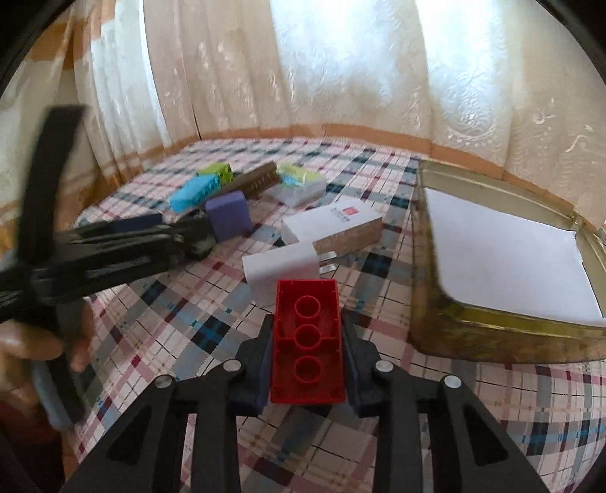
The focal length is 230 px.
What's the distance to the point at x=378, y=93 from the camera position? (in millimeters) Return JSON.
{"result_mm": 314}
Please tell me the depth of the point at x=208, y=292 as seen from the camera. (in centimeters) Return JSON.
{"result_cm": 18.3}
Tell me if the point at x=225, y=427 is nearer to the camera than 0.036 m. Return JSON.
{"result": false}
